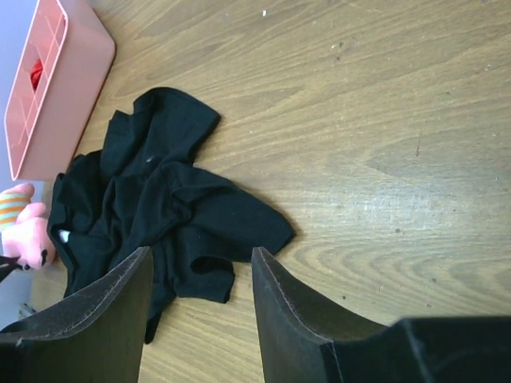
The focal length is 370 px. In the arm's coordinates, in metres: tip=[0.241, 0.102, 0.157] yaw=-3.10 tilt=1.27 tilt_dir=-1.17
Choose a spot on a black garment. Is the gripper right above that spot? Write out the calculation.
Black garment: at (135, 193)
Spot straight below the gripper: (373, 267)
Error right in the picture ≈ -0.256 m
Error up in the picture ≈ 0.100 m
Picture right, in the arm's axes = (cos(yaw), sin(yaw)) = (cos(-3.10), sin(-3.10)) = (-0.999, -0.042)
Picture up, in the arm's axes = (-sin(yaw), cos(yaw)) = (0.042, -0.999)
Move = error right · picture right + error up · picture up = -0.256 · (-0.999, -0.042) + 0.100 · (0.042, -0.999) = (0.260, -0.089) m
Goal = tip + move = (0.241, 0.102) + (0.260, -0.089) = (0.501, 0.013) m
Distance to move = √(0.260² + (-0.089)²) = 0.275 m
Lined up (within 0.02 m)? 0.275 ≥ 0.02, so no
